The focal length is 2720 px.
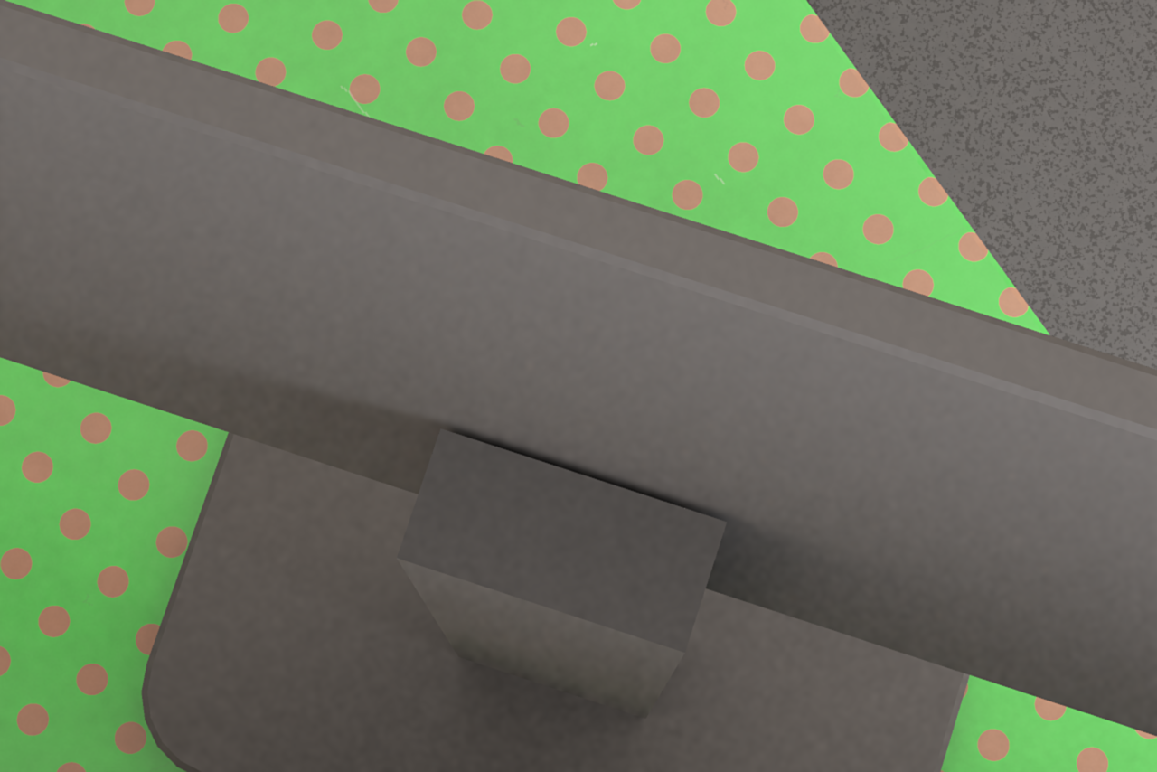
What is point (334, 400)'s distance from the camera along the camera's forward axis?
0.519 m

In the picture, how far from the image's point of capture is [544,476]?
496 millimetres

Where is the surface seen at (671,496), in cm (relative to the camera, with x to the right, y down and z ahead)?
(1.7, 2.0, 49.8)

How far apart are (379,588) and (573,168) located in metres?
0.136

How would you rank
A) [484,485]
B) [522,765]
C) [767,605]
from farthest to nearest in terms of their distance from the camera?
[522,765] → [767,605] → [484,485]

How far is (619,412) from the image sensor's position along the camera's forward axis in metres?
0.423

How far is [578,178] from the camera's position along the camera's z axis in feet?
2.602

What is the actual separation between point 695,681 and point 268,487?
0.132 metres

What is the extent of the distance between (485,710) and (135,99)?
455mm

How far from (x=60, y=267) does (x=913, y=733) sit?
1.190 feet

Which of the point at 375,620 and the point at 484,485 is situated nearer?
the point at 484,485

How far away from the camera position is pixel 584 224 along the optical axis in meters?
0.318

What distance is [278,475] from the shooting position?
76.9 centimetres

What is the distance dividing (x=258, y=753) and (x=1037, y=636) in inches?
11.71

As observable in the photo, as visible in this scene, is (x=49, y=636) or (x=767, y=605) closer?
(x=767, y=605)

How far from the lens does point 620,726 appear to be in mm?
757

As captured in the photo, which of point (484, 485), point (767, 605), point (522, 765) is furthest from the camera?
point (522, 765)

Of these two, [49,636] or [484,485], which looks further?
[49,636]

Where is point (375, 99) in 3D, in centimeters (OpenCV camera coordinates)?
(-5.9, -8.4, 79.7)

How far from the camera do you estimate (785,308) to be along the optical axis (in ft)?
1.039

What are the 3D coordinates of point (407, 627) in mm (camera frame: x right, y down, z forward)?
(-48, 68, 762)

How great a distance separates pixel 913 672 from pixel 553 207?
0.463m

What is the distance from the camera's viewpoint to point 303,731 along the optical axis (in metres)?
0.757
